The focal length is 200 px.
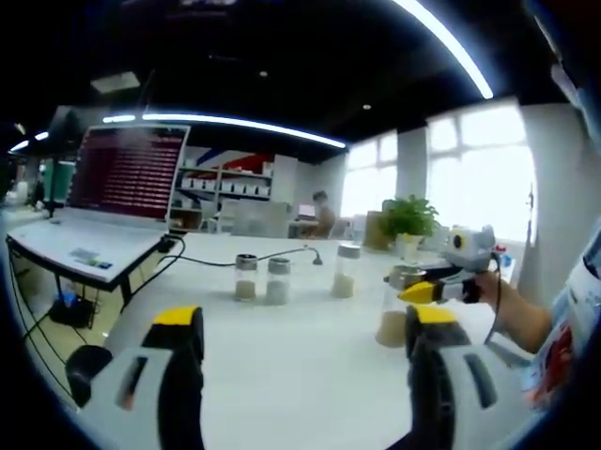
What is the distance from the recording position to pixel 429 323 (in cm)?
7.1

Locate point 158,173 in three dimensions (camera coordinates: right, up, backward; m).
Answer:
(-0.320, 0.105, -0.325)

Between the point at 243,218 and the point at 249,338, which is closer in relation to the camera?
the point at 249,338

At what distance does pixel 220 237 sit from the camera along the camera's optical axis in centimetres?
104.0

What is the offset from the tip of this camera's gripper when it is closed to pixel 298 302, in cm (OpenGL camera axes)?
(-1.6, -12.1, -27.2)

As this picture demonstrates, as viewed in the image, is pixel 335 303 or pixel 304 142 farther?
pixel 304 142

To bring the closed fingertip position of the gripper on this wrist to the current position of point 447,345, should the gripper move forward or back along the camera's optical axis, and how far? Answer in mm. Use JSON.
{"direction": "back", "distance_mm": 73}

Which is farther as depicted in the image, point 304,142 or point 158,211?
point 304,142

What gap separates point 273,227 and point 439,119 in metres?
2.91

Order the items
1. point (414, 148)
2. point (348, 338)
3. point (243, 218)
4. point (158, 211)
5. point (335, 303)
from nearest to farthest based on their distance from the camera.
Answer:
point (348, 338) → point (158, 211) → point (335, 303) → point (243, 218) → point (414, 148)

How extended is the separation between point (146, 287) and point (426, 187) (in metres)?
3.16

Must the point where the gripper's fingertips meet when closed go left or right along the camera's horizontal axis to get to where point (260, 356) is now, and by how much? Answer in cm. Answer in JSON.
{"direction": "left", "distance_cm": 5.8}

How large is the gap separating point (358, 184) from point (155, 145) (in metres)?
4.13

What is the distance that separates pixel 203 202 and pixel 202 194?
6.060 ft

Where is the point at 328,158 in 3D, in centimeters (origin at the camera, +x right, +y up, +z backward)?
(61.8, 182.7, -540.4)

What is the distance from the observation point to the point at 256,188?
201.60 inches

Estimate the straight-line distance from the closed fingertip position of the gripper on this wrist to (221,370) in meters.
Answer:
0.16

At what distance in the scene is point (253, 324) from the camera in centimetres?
28.5

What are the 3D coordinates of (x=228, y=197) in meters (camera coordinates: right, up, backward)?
(-2.056, 0.666, -4.869)

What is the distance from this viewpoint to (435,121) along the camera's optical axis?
229.2 centimetres

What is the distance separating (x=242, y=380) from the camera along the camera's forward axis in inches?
6.23

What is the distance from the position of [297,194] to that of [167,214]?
5.34 m

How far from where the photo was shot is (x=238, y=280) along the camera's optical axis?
0.37 m

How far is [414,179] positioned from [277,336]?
315.7cm

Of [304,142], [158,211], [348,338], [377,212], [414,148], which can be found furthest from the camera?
[304,142]

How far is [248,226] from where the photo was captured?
1.68m

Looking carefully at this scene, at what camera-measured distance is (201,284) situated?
396 millimetres
